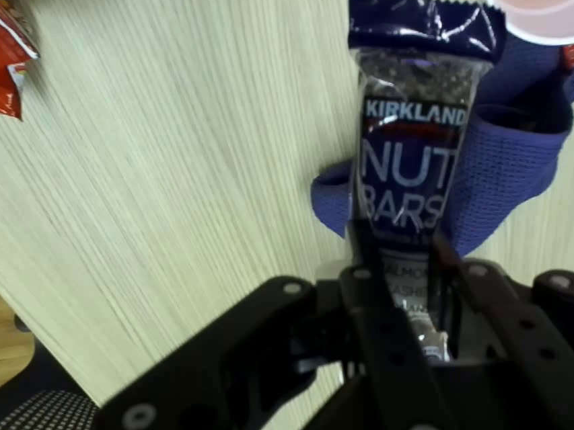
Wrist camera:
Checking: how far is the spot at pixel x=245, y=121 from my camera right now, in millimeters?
Roughly 386 mm.
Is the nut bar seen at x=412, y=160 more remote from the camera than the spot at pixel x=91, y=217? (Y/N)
N.
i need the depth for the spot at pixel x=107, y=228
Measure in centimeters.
Roughly 45.2 cm.
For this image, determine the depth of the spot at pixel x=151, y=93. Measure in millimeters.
Roughly 370 mm.
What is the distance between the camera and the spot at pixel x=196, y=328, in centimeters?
Roughly 54.4 cm.
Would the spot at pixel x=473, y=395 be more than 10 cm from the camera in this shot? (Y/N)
N.
